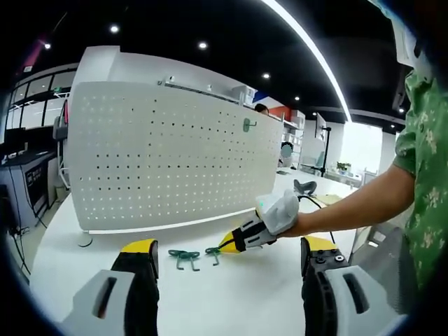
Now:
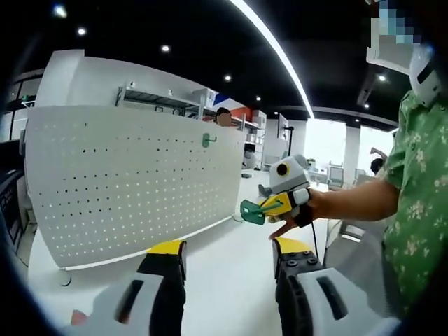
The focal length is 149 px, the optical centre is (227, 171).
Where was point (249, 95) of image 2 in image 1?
[288, 94]
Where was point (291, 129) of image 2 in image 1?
[328, 129]
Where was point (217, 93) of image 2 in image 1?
[256, 91]
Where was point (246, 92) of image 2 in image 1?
[284, 90]
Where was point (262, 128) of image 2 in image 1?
[300, 128]
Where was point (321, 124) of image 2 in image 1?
[358, 128]
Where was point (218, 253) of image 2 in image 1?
hidden
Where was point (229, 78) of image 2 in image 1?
[268, 76]
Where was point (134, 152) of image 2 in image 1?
[178, 127]
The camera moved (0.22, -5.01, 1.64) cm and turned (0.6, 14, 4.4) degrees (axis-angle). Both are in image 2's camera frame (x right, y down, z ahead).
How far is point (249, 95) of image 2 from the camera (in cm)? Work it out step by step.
Match in image 1: (288, 94)
Lens distortion: too large to triangulate
Depth ≈ 427.7 cm
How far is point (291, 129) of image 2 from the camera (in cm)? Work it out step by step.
Match in image 1: (328, 129)
Lens distortion: too large to triangulate
Depth ≈ 204.3 cm
